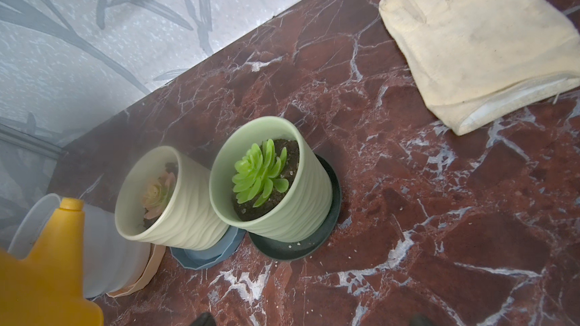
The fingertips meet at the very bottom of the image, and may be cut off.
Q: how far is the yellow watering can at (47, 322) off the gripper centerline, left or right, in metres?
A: left: 0.211 metres
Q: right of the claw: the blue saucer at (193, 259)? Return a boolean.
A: false
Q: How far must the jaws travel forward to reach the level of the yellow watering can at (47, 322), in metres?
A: 0.055 metres
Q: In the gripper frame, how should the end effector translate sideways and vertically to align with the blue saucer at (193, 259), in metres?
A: left: 0.165 metres and down: 0.132 metres
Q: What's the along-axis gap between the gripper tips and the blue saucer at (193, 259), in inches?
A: 7.1 inches
